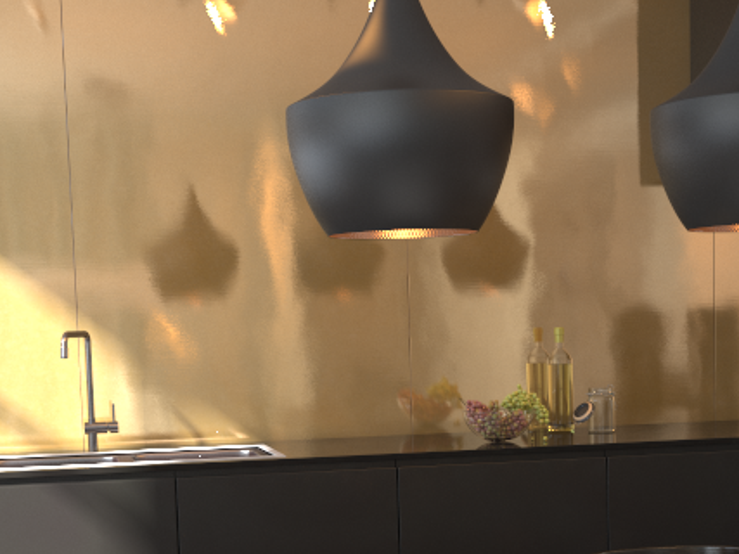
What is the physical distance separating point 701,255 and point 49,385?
7.30ft

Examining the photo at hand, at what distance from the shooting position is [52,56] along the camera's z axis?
4.87m

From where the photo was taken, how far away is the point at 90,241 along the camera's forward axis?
4874 mm

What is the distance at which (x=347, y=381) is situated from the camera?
5.02 meters

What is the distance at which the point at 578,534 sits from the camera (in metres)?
4.42

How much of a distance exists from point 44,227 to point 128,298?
338 millimetres

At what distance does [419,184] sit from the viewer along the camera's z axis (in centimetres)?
265

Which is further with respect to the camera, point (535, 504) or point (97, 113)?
point (97, 113)

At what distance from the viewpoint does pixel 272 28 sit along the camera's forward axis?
16.5 feet

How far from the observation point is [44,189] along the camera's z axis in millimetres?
4853

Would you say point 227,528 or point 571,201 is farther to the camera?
point 571,201

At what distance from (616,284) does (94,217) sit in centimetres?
174

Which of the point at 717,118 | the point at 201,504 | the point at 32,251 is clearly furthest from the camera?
the point at 32,251

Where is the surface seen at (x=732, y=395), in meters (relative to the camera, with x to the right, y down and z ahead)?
(1.26, 0.41, 5.29)

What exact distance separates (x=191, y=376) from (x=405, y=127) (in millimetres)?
2441

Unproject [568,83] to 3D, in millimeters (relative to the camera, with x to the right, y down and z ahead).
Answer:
(658, -628, 5206)

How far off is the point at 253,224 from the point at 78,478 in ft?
3.82

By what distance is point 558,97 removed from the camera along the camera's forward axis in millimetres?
5196

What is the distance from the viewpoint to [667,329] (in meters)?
5.25

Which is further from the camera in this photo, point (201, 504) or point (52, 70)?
point (52, 70)

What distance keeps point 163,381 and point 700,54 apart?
2068 millimetres

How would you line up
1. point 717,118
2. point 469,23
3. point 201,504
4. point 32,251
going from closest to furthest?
point 717,118, point 201,504, point 32,251, point 469,23

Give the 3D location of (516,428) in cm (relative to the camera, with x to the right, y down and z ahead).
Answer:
(44, 45, 456)
